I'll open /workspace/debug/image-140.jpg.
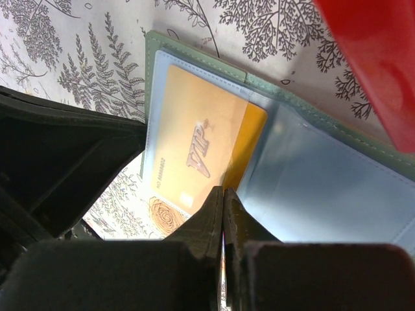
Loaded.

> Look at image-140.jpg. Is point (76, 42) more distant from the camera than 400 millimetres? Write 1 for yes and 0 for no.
0
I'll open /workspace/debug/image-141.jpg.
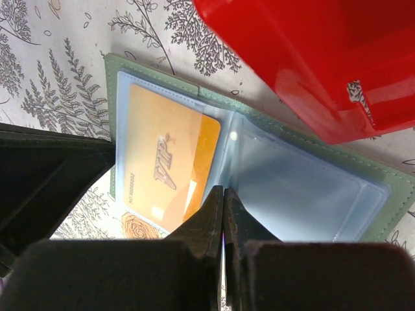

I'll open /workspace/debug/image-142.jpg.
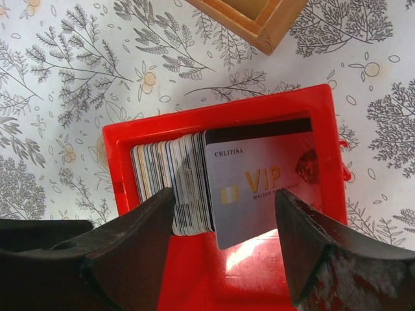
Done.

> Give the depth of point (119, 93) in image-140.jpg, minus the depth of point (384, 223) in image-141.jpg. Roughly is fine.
74 millimetres
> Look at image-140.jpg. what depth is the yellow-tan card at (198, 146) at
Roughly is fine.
148 millimetres
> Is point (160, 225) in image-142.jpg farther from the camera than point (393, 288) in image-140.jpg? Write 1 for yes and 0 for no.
1
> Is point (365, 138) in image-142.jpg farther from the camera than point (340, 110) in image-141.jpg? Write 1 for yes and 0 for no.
1
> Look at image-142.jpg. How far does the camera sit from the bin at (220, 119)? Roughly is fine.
136 millimetres
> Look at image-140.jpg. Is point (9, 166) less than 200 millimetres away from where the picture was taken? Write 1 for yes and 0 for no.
1
